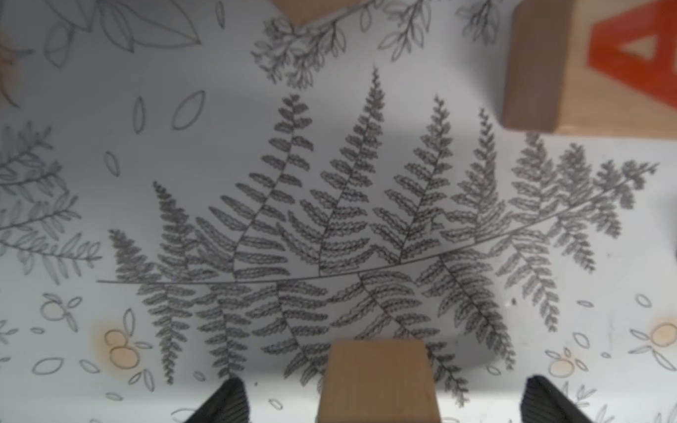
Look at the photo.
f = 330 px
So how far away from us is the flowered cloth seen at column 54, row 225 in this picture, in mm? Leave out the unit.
108
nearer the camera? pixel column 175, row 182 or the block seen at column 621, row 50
block seen at column 621, row 50
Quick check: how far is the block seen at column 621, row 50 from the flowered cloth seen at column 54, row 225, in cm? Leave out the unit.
14.6
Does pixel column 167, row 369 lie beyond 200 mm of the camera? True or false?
False
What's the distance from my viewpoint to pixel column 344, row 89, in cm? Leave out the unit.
8.9
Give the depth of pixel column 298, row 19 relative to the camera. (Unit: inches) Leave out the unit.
3.2
